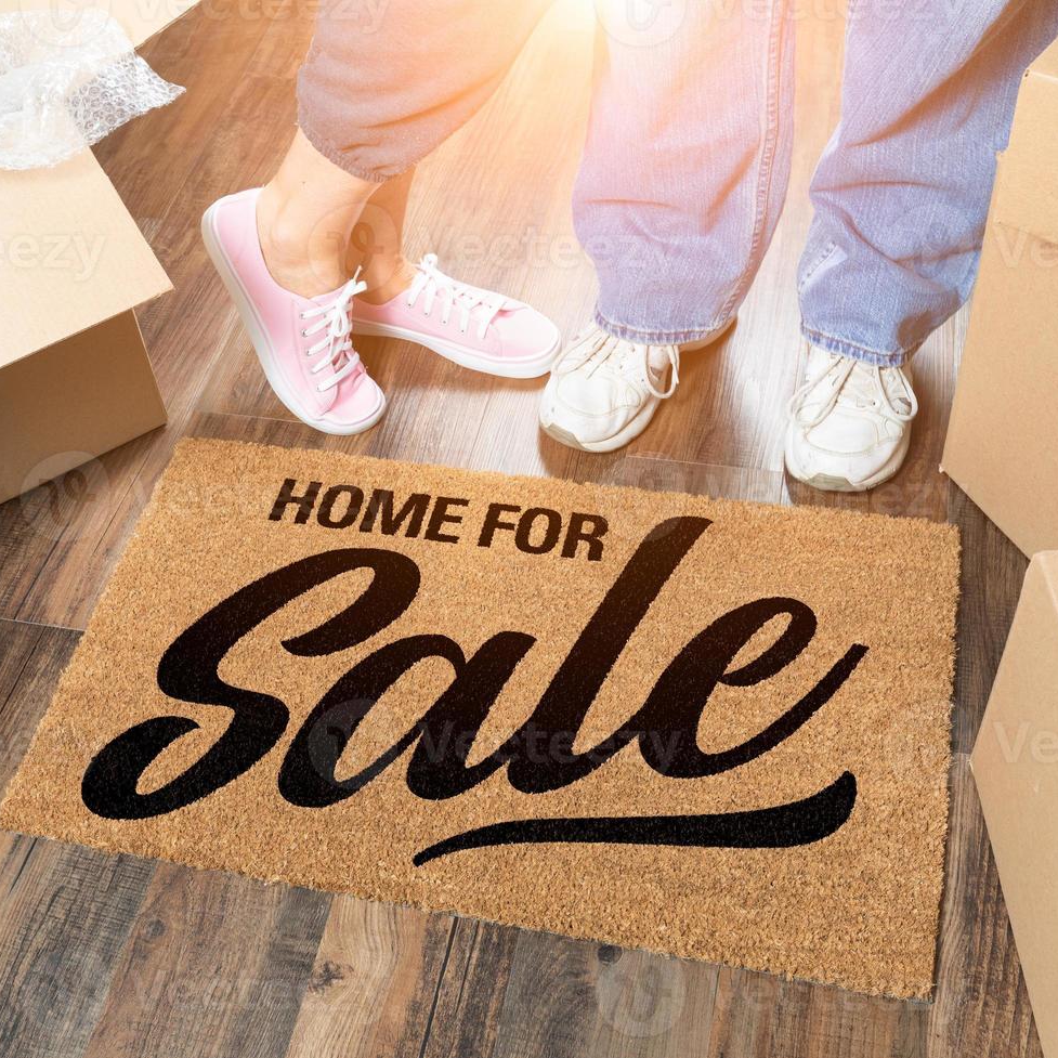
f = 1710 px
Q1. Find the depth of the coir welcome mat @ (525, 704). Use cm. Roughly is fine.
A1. Approximately 133 cm

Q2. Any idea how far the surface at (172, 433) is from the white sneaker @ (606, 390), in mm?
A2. Approximately 399 mm

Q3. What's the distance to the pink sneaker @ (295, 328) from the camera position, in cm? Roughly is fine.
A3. Approximately 153 cm

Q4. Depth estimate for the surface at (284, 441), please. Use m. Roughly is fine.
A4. Approximately 1.55 m

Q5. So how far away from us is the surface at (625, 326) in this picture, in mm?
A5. Approximately 1480 mm

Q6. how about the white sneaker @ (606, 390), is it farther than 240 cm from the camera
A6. No

